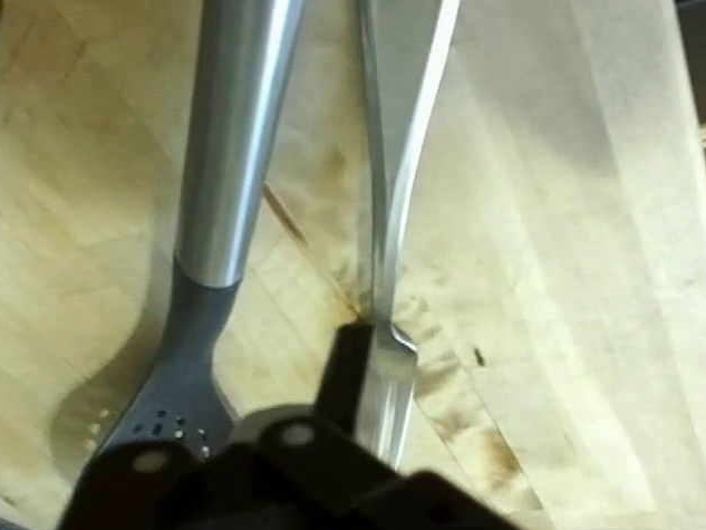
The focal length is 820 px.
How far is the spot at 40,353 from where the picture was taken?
30.6 centimetres
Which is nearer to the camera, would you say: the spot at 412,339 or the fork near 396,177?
the fork near 396,177
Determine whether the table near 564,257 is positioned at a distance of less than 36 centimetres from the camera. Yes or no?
yes
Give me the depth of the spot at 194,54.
21.2 centimetres
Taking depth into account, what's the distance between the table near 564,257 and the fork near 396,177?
5.9 centimetres
